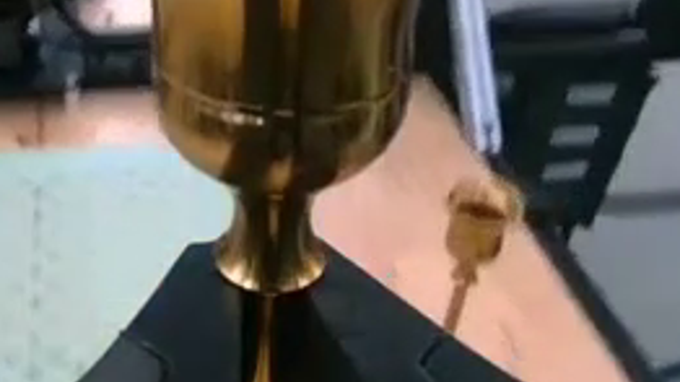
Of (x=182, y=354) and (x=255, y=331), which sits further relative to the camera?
(x=255, y=331)

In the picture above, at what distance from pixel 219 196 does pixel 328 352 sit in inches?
20.38

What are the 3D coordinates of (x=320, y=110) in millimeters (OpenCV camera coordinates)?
(-2, -8, 81)

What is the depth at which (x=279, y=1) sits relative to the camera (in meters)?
0.073

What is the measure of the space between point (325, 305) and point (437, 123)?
625 millimetres

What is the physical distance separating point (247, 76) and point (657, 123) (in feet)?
7.746

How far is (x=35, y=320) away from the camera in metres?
0.463

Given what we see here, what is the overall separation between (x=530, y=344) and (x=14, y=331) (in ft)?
0.985

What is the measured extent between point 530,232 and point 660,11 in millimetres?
311

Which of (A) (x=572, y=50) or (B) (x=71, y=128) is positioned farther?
(A) (x=572, y=50)

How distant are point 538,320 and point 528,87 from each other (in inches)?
11.44

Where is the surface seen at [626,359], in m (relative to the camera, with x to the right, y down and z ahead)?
(0.162, 0.096, 0.532)

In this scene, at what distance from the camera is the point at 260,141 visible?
0.268 ft

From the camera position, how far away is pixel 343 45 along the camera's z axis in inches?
3.06

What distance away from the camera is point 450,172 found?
25.62 inches

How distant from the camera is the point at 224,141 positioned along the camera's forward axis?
0.082m

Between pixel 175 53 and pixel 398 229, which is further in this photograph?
pixel 398 229

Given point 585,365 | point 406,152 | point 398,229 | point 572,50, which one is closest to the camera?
point 585,365

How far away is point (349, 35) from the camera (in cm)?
7.7

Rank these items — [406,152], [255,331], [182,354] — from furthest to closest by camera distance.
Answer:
[406,152], [255,331], [182,354]

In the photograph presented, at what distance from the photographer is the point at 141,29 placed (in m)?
0.712

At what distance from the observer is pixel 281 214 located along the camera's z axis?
89 millimetres

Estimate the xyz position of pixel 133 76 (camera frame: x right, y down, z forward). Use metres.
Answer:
(-0.171, -0.094, 0.676)
